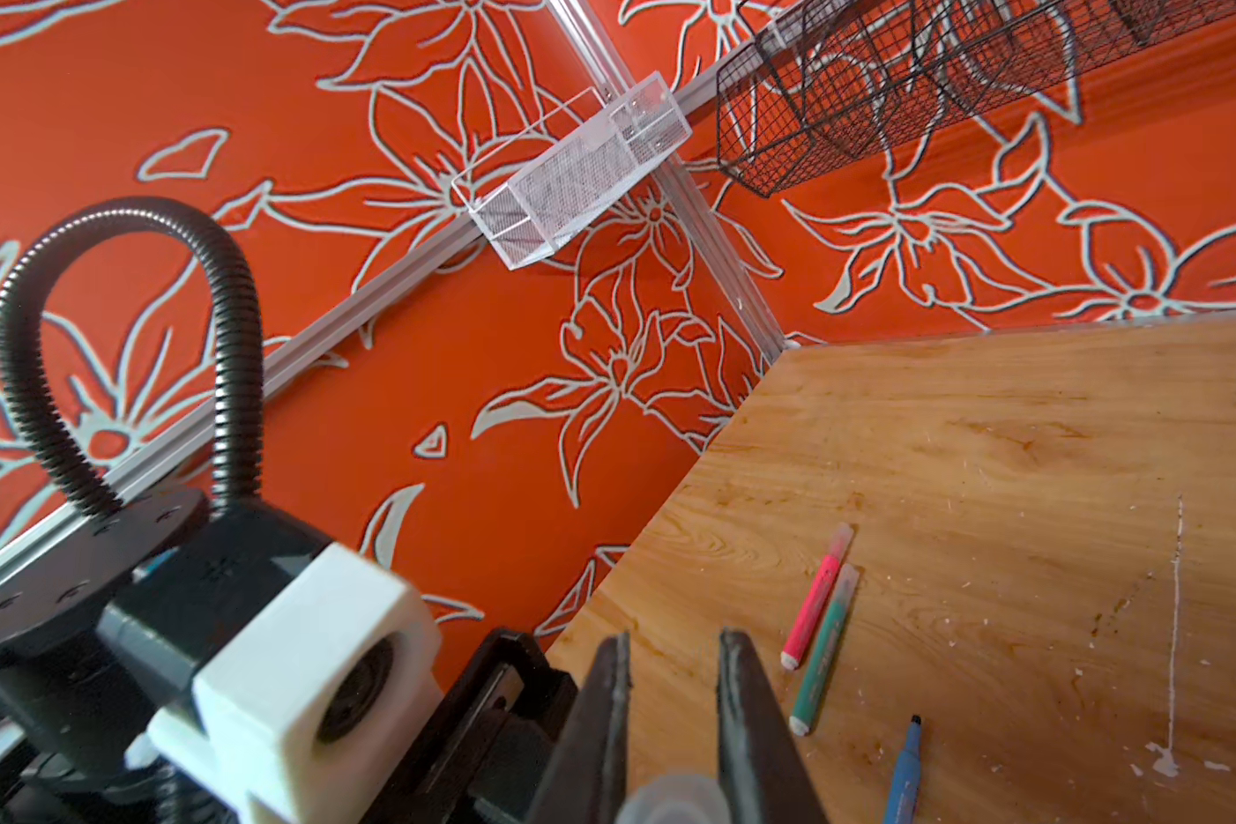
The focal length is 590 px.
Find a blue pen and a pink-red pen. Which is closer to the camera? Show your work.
Blue pen: at (903, 793), depth: about 36.1 cm
Pink-red pen: at (797, 642), depth: about 48.9 cm
Depths: 36.1 < 48.9
Closer: blue pen
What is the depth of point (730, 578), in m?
0.615
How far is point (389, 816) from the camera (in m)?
0.145
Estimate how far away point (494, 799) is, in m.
0.141
